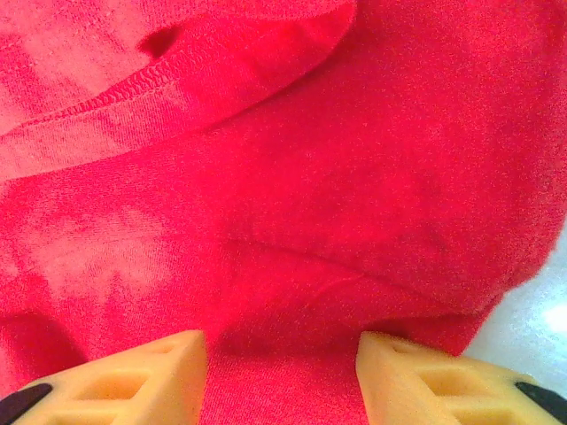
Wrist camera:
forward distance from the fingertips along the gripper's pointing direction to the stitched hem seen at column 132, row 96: 1 inch
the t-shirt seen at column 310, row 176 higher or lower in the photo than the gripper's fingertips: higher
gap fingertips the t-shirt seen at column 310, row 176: 2 inches
